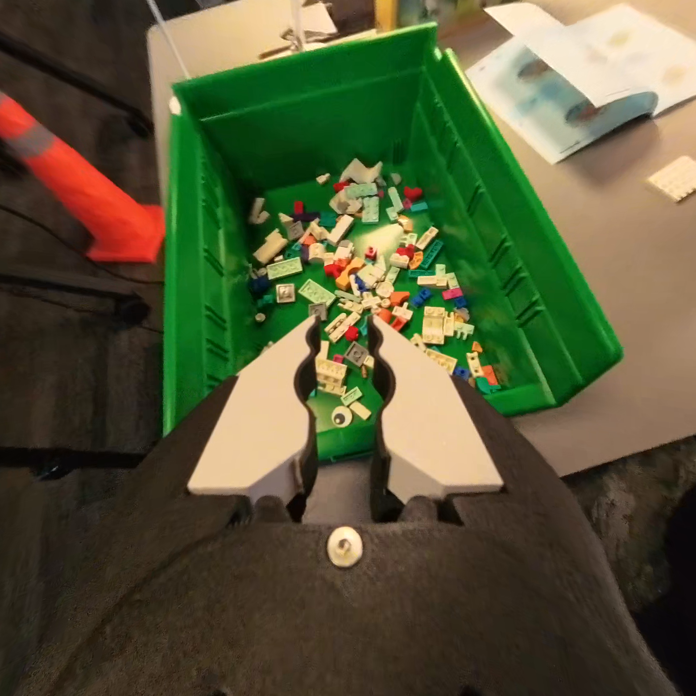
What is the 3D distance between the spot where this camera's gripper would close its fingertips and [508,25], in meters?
0.397

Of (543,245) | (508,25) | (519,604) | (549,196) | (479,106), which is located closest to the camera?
(519,604)

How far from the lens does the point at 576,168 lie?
0.963 feet

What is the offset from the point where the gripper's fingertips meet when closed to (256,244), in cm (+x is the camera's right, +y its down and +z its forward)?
(-9.3, -8.9, 14.2)

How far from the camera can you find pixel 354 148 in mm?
293

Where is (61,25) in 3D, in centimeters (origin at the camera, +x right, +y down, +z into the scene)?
(-199.0, -223.9, 202.8)

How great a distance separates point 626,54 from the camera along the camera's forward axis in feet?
1.110

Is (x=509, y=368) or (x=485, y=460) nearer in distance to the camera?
(x=485, y=460)

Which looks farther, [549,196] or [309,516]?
[549,196]

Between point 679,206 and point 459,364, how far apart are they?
25.9cm

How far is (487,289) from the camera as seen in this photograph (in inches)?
8.40

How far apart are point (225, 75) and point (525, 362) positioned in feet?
1.006

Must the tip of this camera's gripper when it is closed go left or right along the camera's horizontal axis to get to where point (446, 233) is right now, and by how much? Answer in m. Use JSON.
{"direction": "right", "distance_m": 0.088}

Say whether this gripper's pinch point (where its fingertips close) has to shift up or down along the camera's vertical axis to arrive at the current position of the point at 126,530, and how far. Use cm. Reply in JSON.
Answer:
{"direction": "down", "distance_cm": 5.0}

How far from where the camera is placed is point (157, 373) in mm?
1089

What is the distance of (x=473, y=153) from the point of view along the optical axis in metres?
0.202

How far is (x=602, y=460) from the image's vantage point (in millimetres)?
205

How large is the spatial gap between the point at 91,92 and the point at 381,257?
6.638 ft

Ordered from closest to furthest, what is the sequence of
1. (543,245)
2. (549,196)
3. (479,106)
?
(543,245)
(479,106)
(549,196)

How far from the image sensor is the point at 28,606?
85.1 centimetres

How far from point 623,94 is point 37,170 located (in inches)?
58.14

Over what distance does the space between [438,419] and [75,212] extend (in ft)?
5.111

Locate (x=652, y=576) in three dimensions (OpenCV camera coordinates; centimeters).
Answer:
(28.3, 21.2, 27.2)

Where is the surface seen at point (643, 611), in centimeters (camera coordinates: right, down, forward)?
(26.8, 23.9, 26.5)

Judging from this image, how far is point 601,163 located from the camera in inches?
11.52

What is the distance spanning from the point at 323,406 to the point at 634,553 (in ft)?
1.095

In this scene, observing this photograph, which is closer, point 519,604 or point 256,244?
point 519,604
